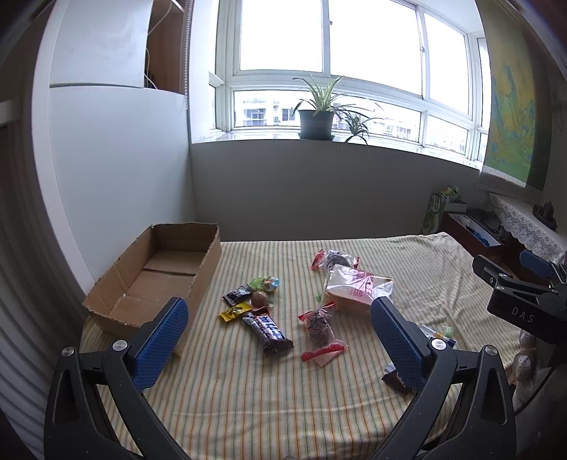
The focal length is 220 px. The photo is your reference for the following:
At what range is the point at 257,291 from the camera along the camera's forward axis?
0.330 m

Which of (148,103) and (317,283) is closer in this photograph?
(317,283)

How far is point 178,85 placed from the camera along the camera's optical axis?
601 millimetres

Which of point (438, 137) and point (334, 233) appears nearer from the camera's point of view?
point (334, 233)

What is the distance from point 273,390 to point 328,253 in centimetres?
27.2

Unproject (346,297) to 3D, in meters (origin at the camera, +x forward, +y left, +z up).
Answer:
(0.287, -0.095, -0.088)

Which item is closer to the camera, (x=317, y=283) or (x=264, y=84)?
(x=317, y=283)

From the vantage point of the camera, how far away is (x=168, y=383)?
0.637 ft

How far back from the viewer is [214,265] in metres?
0.388

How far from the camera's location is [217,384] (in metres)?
0.205

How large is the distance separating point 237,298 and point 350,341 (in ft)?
0.593

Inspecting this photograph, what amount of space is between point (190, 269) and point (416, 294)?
1.387 feet

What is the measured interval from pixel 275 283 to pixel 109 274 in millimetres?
285

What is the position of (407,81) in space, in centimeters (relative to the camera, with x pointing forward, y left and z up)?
(123.0, -105.9, 126.9)

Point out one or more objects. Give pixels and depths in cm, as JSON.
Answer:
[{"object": "bagged bread", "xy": [354, 288], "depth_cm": 29.1}, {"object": "dark chocolate bar", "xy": [268, 331], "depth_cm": 25.6}, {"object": "red-ended packet", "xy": [319, 327], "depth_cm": 24.6}, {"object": "empty cardboard box", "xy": [152, 276], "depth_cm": 36.1}, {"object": "potted plant", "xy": [315, 117], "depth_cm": 73.1}, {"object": "striped cloth", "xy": [248, 389], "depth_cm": 20.1}]

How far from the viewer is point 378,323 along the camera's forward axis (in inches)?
3.61

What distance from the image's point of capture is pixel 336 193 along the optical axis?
0.873 meters

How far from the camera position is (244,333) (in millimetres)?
274
